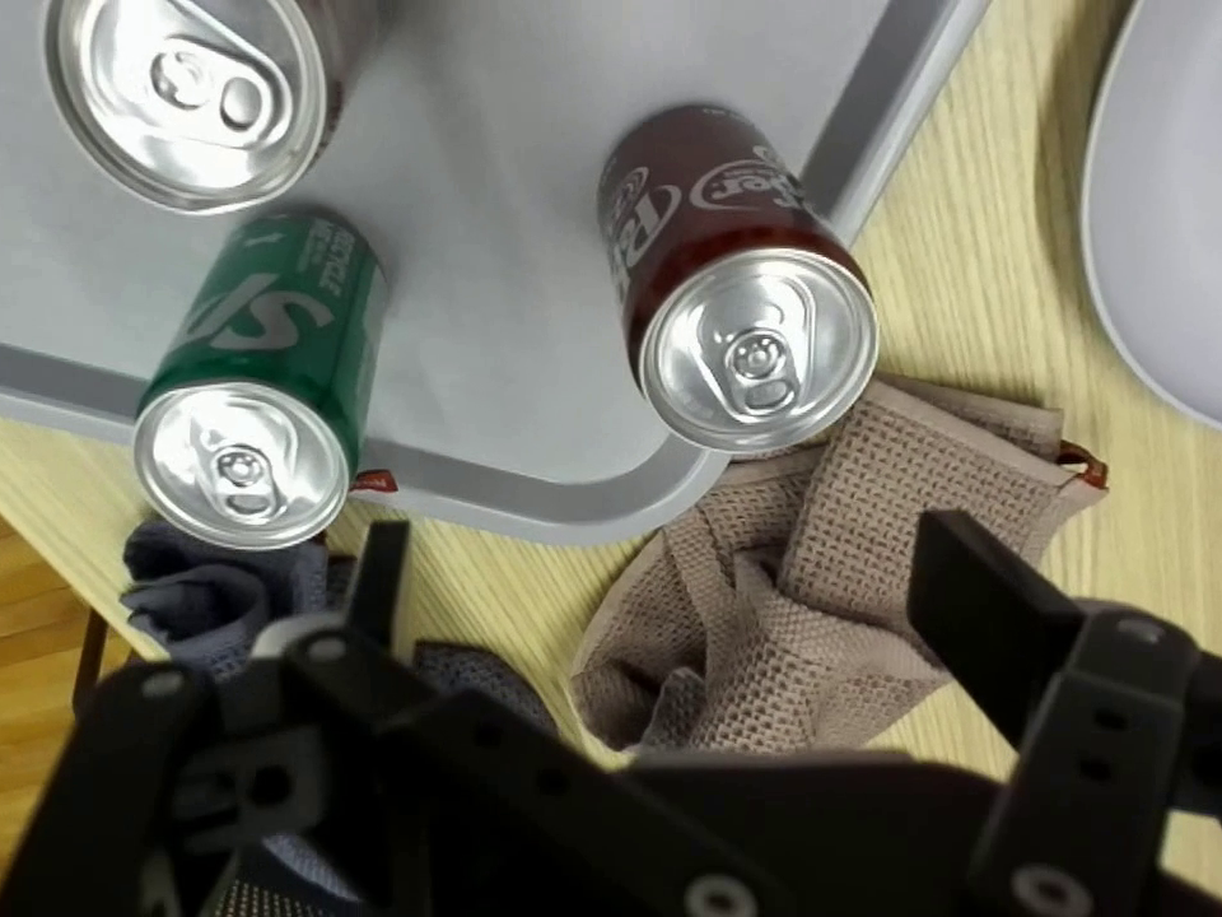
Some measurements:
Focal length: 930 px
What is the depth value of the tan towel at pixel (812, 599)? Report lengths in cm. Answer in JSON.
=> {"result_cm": 33.3}
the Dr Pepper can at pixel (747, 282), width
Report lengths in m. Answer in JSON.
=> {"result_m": 0.051}
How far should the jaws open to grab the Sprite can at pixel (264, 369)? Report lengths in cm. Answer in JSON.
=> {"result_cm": 5.2}
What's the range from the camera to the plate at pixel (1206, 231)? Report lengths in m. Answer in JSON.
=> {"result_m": 0.300}
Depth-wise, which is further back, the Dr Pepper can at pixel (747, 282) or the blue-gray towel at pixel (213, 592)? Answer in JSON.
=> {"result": "blue-gray towel"}
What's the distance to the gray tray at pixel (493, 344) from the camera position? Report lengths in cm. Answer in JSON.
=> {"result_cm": 32.9}
